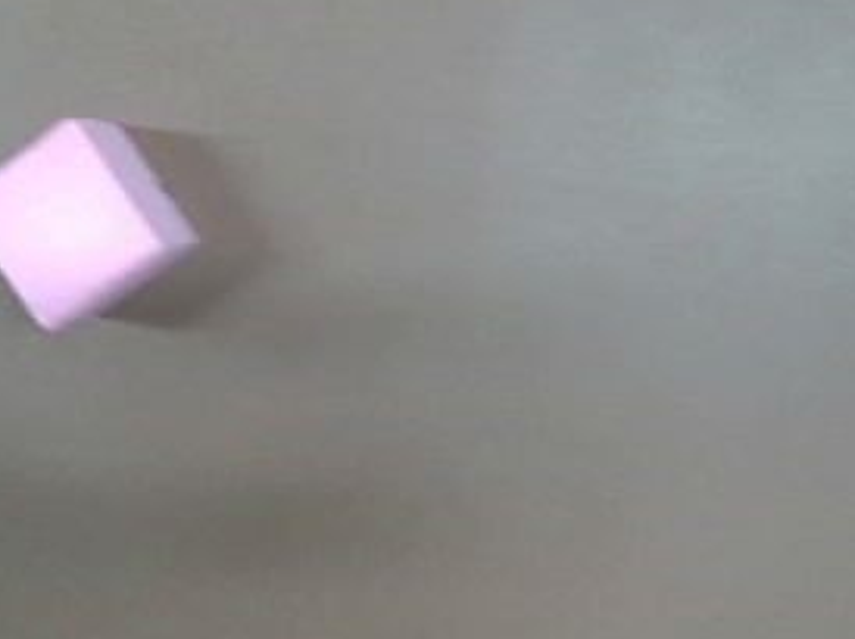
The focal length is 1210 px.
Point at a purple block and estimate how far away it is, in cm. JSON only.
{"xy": [76, 219], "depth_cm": 47.3}
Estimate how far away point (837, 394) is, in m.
0.530
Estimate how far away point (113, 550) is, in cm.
55.7
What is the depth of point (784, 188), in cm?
51.8
